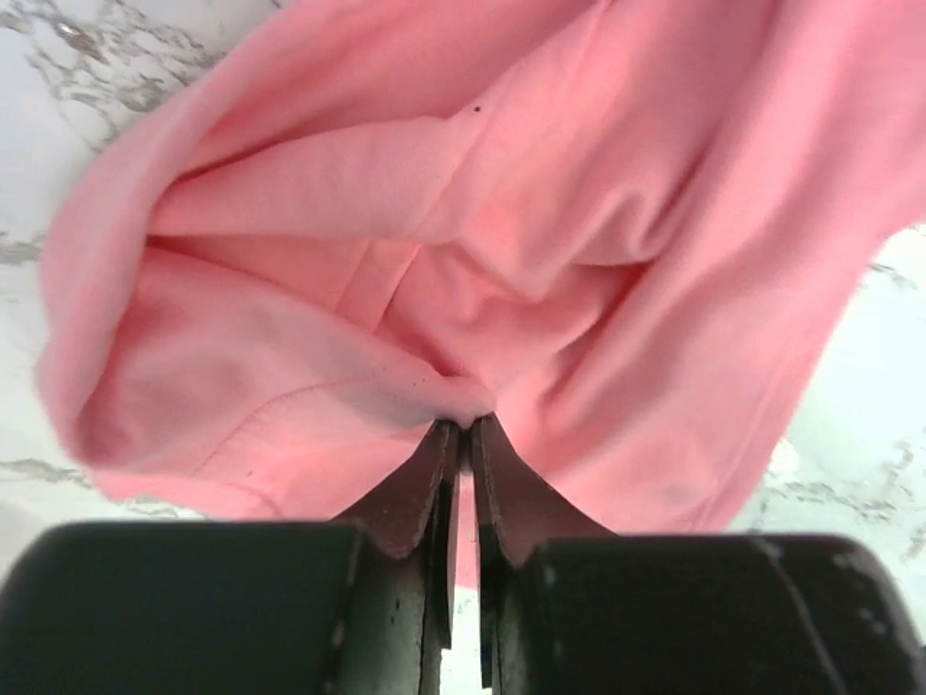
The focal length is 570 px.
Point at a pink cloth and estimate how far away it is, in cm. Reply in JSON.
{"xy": [596, 223], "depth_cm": 12.9}
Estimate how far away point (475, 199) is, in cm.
12.5
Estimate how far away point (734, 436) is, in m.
0.19
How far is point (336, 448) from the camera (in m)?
0.17
